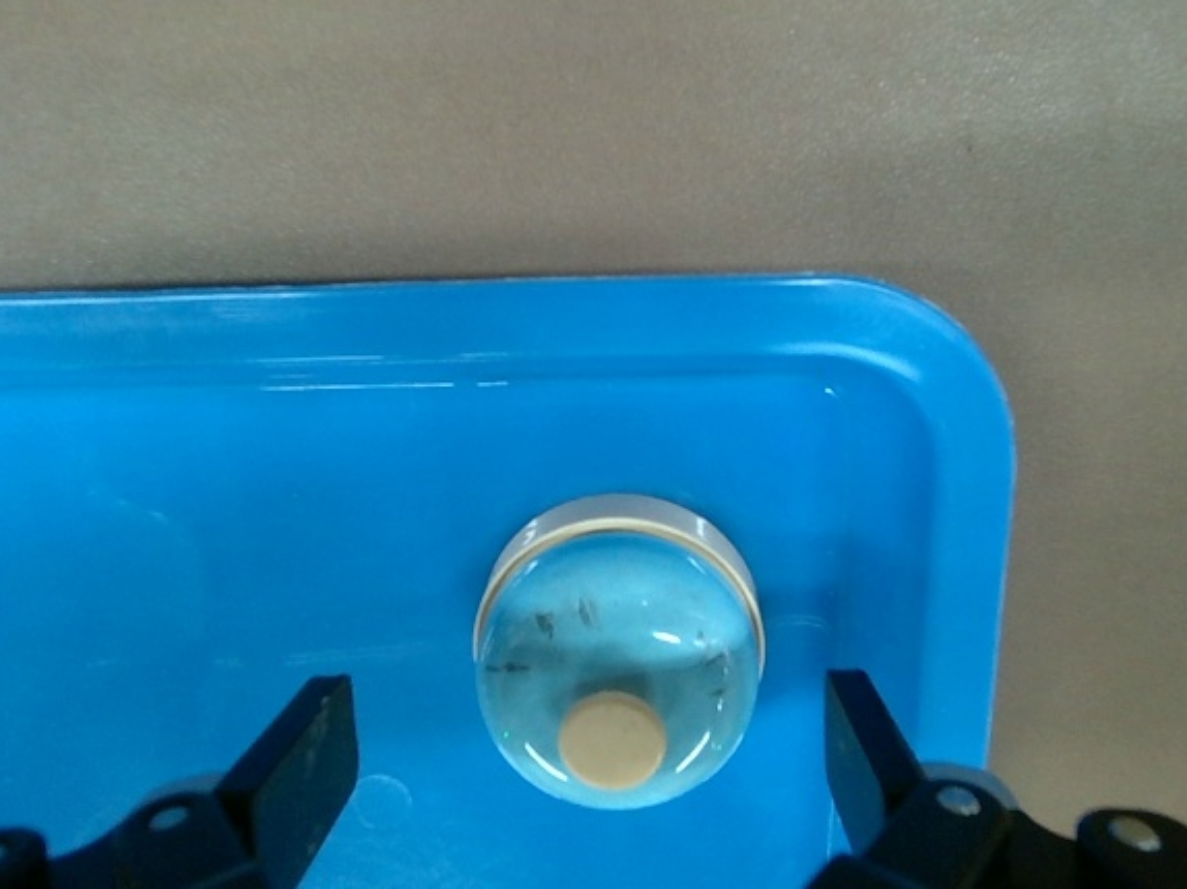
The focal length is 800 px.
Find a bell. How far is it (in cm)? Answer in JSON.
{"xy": [621, 650], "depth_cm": 14.8}
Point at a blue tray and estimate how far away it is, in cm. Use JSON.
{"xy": [226, 499], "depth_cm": 18.1}
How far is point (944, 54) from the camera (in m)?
0.157
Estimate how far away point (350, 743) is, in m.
0.148
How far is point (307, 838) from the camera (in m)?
0.128
